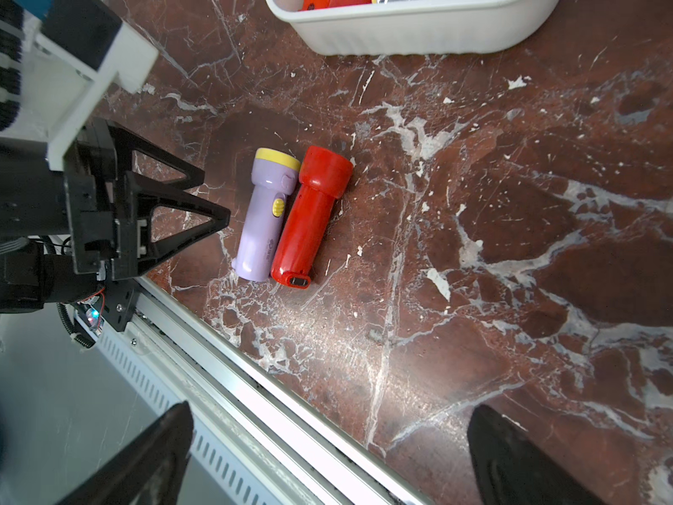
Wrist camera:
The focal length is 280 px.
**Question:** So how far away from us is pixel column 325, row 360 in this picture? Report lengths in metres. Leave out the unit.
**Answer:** 0.272

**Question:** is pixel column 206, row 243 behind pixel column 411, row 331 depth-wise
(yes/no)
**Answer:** Yes

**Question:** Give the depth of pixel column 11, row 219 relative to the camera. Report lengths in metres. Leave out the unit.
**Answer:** 0.159

